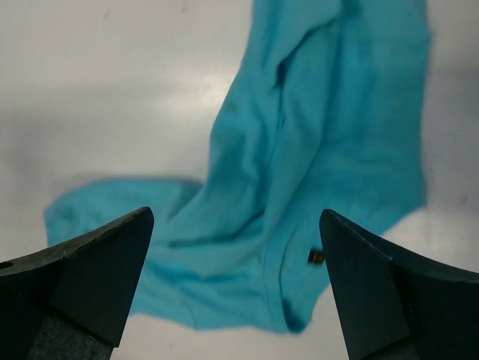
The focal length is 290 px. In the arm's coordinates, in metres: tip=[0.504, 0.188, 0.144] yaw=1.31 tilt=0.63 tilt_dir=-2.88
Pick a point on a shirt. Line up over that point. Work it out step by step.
Shirt: at (313, 150)
Going straight down, the gripper lands at: (287, 157)
Offset right in the picture ≈ 0.022 m
Offset up in the picture ≈ 0.008 m
Picture right, in the arm's axes = (cos(yaw), sin(yaw)) = (cos(1.31), sin(1.31)) = (0.258, 0.966)
Picture up, in the arm's axes = (-sin(yaw), cos(yaw)) = (-0.966, 0.258)
Move = offset right · picture right + offset up · picture up = 0.022 · (0.258, 0.966) + 0.008 · (-0.966, 0.258) = (-0.002, 0.023) m
Target = tip + move = (0.504, 0.188) + (-0.002, 0.023) = (0.502, 0.211) m
Length of the move = √((-0.002)² + 0.023²) = 0.023 m
Lined up to begin with (within 0.02 m)? 0.023 ≥ 0.02, so no
